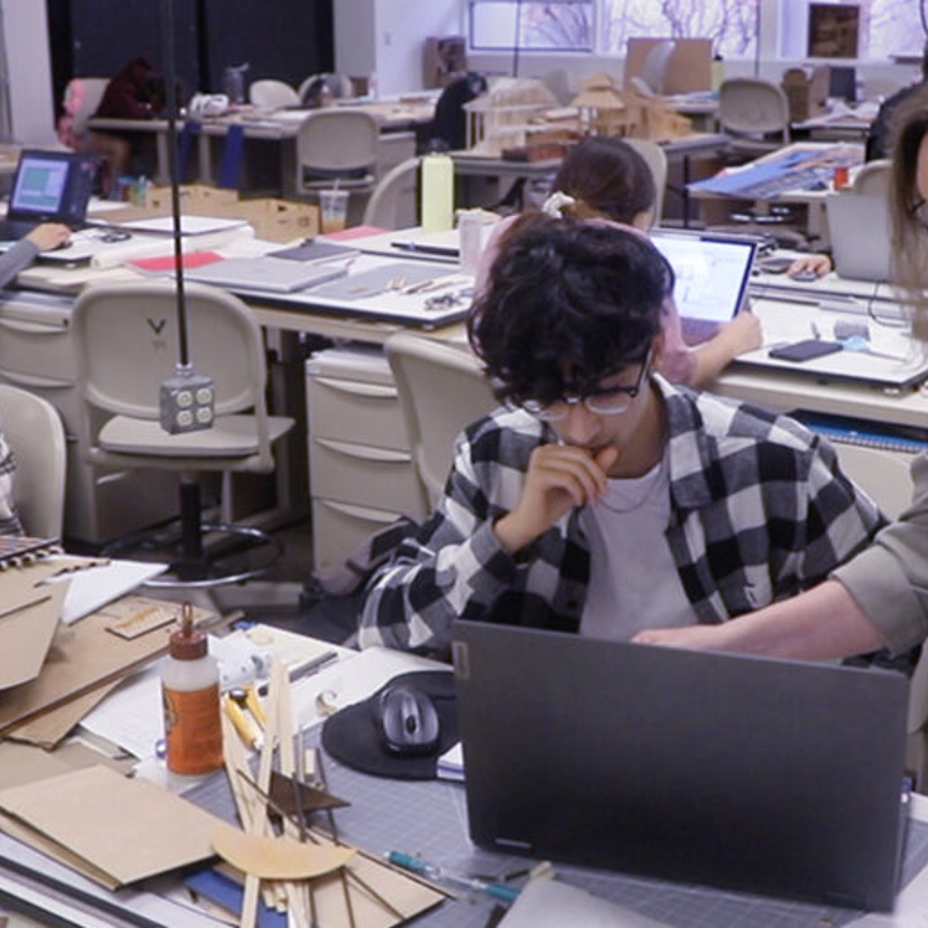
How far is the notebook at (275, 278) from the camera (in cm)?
393.6
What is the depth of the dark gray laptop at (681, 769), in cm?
126.2
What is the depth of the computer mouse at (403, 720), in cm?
155.3
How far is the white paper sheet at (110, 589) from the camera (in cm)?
190.0
